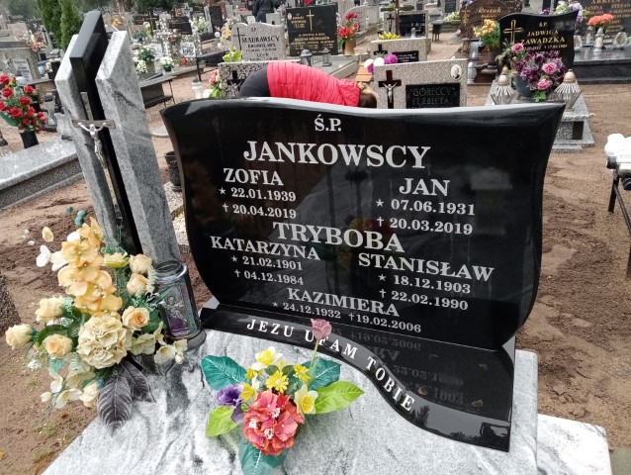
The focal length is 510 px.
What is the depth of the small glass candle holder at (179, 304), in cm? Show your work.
Opposite edges: (166, 261), (189, 350)
Physical size ~ 27.3 cm
Size in pixels = sqrt((189 - 166)**2 + (350 - 261)**2) = 92 px
Distance from the camera = focal length * physical size / size in pixels = 510 * 27.3 / 92 = 151.3 cm
